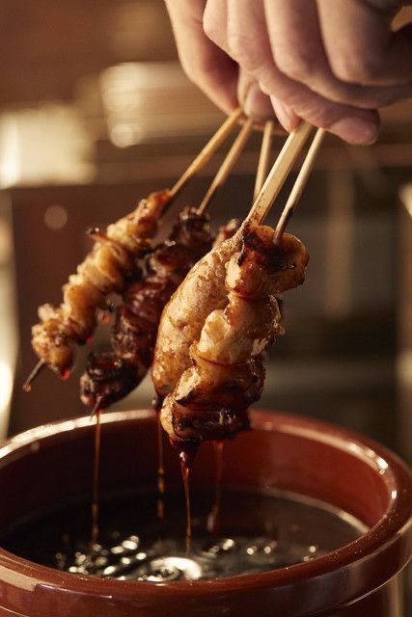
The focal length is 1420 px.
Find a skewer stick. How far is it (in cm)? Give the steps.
Position in the image: (299, 185)
Endpoints: (274, 243), (322, 128)
Size in the image = sqrt((322 - 274)^2 + (243 - 128)^2) = 125 px
Real size ≈ 4.2 cm
Depth = focal length * real size / size in the image = 1420 * 4.2 / 125 = 47.7 cm
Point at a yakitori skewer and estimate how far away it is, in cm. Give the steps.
Position in the image: (228, 318)
Endpoints: (178, 445), (306, 124)
Size in the image = sqrt((306 - 178)^2 + (445 - 124)^2) = 346 px
Real size ≈ 12.2 cm
Depth = focal length * real size / size in the image = 1420 * 12.2 / 346 = 50.1 cm
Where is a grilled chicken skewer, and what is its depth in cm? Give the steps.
Position in the image: (107, 271)
Endpoints: (24, 387), (236, 109)
Size in the image = sqrt((236 - 24)^2 + (387 - 109)^2) = 350 px
Real size ≈ 14.2 cm
Depth = focal length * real size / size in the image = 1420 * 14.2 / 350 = 57.6 cm
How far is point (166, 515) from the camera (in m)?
0.613
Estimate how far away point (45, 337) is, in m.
0.572
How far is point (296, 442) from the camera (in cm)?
61.8
